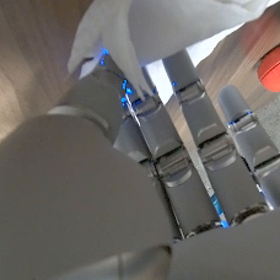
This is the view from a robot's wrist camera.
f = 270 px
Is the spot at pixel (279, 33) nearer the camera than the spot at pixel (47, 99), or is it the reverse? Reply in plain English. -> The spot at pixel (47, 99), by the look of it.
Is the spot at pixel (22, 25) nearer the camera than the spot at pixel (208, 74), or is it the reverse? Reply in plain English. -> The spot at pixel (22, 25), by the look of it.
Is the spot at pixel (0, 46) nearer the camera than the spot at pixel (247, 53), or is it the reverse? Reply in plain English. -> The spot at pixel (0, 46), by the look of it.
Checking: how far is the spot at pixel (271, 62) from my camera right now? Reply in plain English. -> Around 0.34 metres.
